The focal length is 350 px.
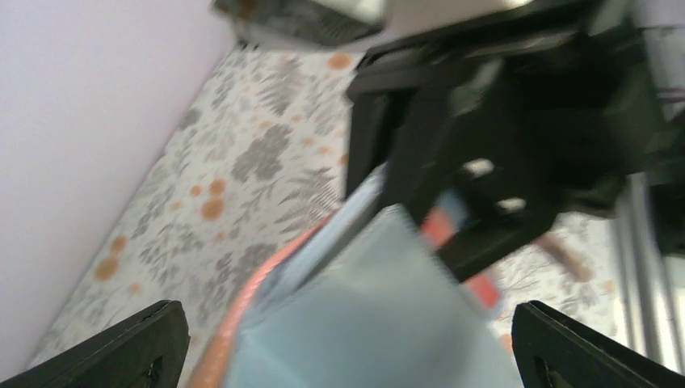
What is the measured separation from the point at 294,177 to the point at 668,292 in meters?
0.485

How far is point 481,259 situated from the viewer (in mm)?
115

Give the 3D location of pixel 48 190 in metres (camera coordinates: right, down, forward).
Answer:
(-0.403, -0.004, 0.470)

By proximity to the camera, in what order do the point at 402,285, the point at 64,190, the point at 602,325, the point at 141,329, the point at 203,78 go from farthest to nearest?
the point at 203,78, the point at 64,190, the point at 602,325, the point at 402,285, the point at 141,329

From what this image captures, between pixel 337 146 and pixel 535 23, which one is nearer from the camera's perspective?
pixel 535 23

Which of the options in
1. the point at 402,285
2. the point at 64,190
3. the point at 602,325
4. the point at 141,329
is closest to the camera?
the point at 141,329

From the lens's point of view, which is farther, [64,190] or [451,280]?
[64,190]

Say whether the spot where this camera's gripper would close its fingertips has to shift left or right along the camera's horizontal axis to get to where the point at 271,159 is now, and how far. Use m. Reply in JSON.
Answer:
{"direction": "left", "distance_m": 0.123}

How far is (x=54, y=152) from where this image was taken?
47.1 centimetres

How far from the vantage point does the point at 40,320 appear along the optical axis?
484mm

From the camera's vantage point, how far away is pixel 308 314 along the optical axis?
8.8 centimetres

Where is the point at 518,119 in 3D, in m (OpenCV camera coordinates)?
(0.048, -0.020, 0.096)

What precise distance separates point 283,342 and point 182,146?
625 mm

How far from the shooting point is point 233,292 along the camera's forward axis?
1.547 feet

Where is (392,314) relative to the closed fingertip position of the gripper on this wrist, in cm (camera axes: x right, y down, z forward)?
(1.2, -0.1, 0.2)

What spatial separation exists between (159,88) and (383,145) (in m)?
0.634

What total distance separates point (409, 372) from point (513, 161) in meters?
0.067

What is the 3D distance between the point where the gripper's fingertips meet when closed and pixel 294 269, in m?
0.021

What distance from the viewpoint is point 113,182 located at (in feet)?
1.843

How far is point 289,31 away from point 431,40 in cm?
4.6

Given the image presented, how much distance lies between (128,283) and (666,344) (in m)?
0.666

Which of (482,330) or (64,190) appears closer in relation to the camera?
(482,330)

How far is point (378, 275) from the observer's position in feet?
0.307

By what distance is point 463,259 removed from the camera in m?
0.116

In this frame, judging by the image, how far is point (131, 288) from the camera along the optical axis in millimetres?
503

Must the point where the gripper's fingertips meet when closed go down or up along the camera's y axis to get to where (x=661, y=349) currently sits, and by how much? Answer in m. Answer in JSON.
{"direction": "down", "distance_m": 0.126}

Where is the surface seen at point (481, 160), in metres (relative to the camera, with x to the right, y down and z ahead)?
(0.038, -0.009, 0.096)
